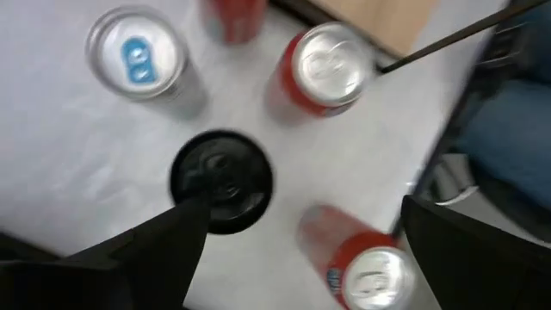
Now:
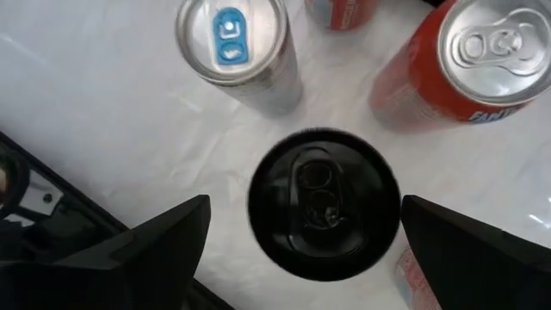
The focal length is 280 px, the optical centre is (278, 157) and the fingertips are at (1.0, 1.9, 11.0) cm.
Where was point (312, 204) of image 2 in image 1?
[216, 182]
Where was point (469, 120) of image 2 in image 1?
[323, 115]
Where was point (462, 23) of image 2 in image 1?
[309, 50]
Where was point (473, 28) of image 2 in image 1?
[316, 54]
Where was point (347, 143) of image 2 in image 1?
[237, 137]
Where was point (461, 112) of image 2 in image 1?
[316, 110]
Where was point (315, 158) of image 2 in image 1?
[215, 152]
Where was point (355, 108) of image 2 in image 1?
[253, 107]
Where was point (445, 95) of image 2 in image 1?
[304, 98]
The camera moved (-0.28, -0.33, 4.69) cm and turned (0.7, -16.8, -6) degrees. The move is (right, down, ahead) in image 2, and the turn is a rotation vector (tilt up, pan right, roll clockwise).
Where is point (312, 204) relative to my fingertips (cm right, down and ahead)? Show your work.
In image 1: (216, 182)
Lens distortion: small
Corrected for the turn = (216, 182) rotated by (-0.7, 16.8, 6) degrees = (297, 183)
Disparity in y = 183 - 204 = -21 px
Pixels from centre = 183 - 157 = 26 px
Depth = (focal length * move down - pixels from centre * move ahead) / disparity = (280 * (-0.33) - 26 * 4.69) / (-21) = (-92.4 - 121.94) / (-21) = -214.34 / (-21) = 10.2 cm
Right of the camera = (x - centre x) * depth / focal length = (312 - 278) * 10.2 / 280 = 1.2 cm
Down from the camera = (y - centre y) * depth / focal length = (204 - 157) * 10.2 / 280 = 1.7 cm
From the fingertips = (right, down, depth) - fingertips = (1.2, 1.7, 10.2) - (1.0, 1.9, 11.0) = (0.2, -0.2, -0.8) cm
Between the fingers? yes
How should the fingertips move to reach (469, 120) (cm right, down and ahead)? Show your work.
In image 1: (323, 115)
Lens distortion: small
Corrected for the turn = (323, 115) rotated by (-0.7, 16.8, 6) degrees = (418, 125)
Disparity in x = 418 - 469 = -51 px
Pixels from centre = 418 - 278 = 140 px
Depth = (focal length * move right - pixels from centre * move ahead) / disparity = (280 * (-0.28) - 140 * 4.69) / (-51) = (-78.4 - 656.6) / (-51) = -735 / (-51) = 14.4 cm
Right of the camera ≈ 10.0 cm
Down from the camera ≈ -1.9 cm
From the fingertips = (right, down, depth) - fingertips = (10.0, -1.9, 14.4) - (1.0, 1.9, 11.0) = (9.0, -3.8, 3.4) cm
Between the fingers? no
